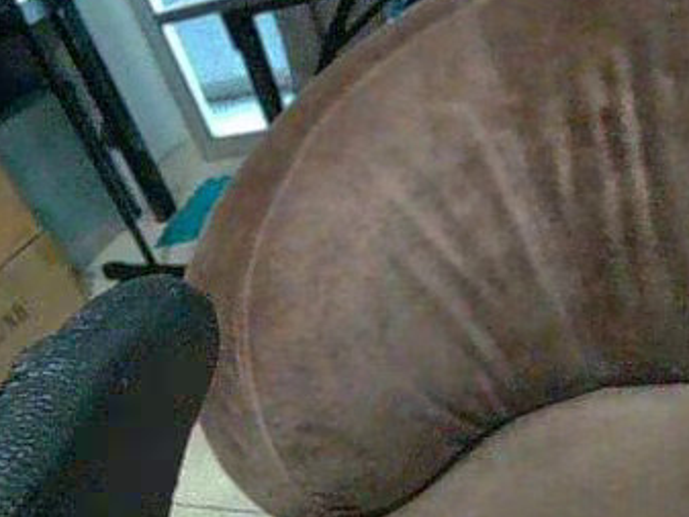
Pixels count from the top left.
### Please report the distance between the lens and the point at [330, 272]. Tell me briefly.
The z-distance from the camera to the point at [330, 272] is 592 millimetres.

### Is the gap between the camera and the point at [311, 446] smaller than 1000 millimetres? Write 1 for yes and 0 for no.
1

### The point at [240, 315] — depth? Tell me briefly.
The point at [240, 315] is at a depth of 583 millimetres.

